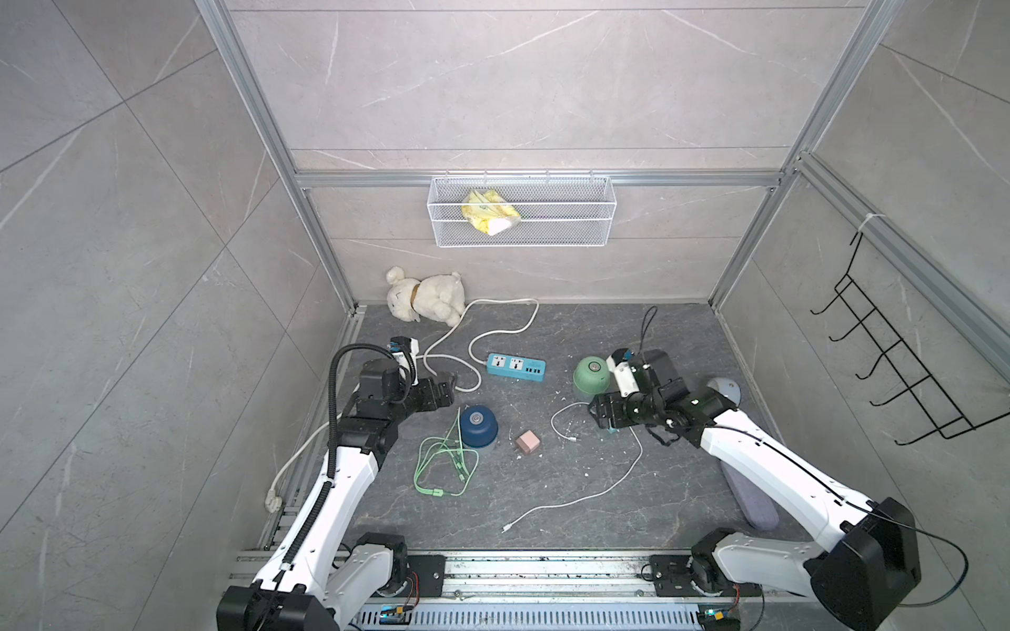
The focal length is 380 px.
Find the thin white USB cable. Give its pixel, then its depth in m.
(633, 432), 0.946 m
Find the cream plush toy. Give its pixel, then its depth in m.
(445, 303), 1.107 m
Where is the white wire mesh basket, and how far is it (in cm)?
(553, 206), 92.8 cm
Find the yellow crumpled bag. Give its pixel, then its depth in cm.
(488, 211), 86.5 cm
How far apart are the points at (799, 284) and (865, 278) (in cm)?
17.3
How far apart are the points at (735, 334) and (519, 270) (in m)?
0.712
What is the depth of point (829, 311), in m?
0.831
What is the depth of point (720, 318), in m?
1.268
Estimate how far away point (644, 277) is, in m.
1.199
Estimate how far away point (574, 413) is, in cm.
98.5
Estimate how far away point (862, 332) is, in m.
0.741
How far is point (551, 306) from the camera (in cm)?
122.9
